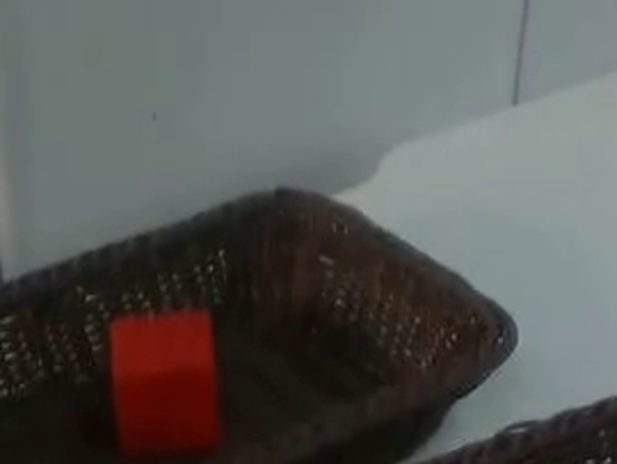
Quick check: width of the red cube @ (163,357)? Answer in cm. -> approximately 5 centimeters
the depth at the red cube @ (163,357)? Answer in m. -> approximately 0.66 meters
